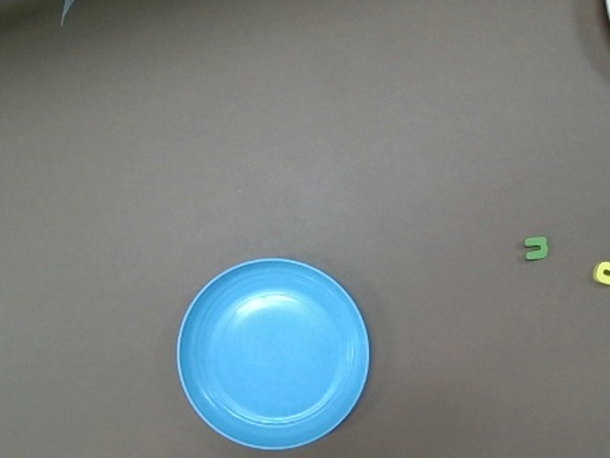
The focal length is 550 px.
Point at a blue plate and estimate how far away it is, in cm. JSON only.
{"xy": [274, 338], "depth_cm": 58.0}
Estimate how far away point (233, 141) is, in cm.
58.4
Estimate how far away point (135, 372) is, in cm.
58.7
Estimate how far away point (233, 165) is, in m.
0.58
